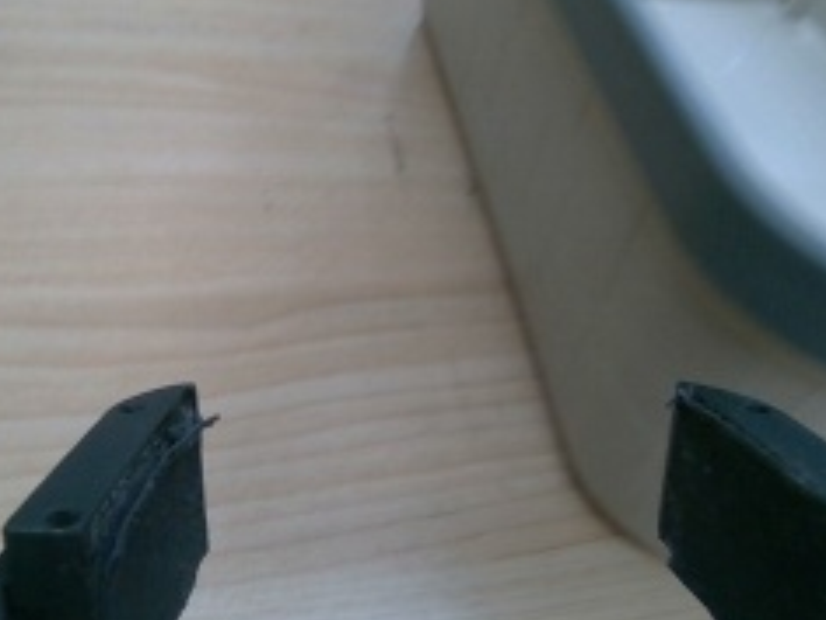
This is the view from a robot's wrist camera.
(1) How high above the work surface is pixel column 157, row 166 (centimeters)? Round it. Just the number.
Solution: 0
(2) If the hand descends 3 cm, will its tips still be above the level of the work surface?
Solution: Yes
